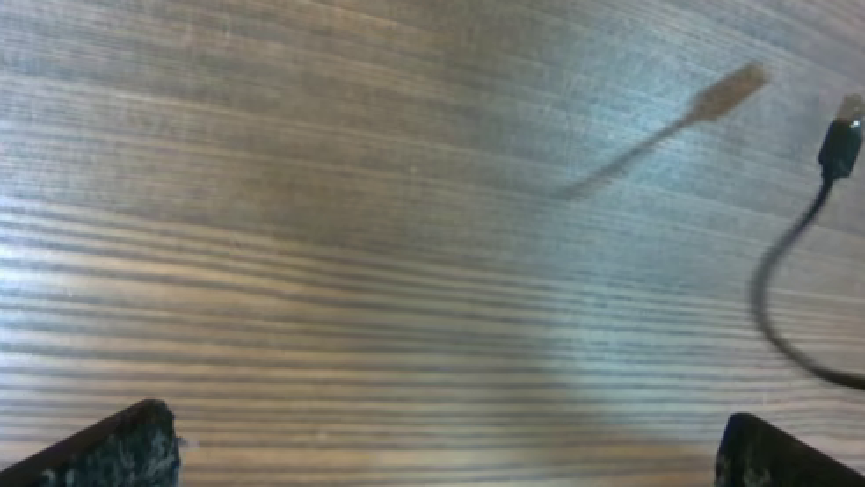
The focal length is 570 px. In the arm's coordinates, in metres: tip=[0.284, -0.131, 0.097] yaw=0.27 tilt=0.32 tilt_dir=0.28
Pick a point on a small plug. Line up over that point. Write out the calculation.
Small plug: pixel (843, 145)
Spot straight below the gripper: (346, 196)
Gap right in the image ≈ 0.222 m
Gap up in the image ≈ -0.002 m
Image right, in the arm's axes = (cos(yaw), sin(yaw)) = (cos(0.27), sin(0.27)) = (0.964, 0.267)
Image up, in the arm's axes = (-sin(yaw), cos(yaw)) = (-0.267, 0.964)
Move = gap right · image right + gap up · image up = 0.222 · (0.964, 0.267) + (-0.002) · (-0.267, 0.964) = (0.215, 0.057) m
Goal = tip + move = (0.284, -0.131) + (0.215, 0.057) = (0.499, -0.074) m
Distance to move = √(0.215² + 0.057²) = 0.222 m
Lined up to begin with (within 0.02 m)? 0.222 ≥ 0.02, so no
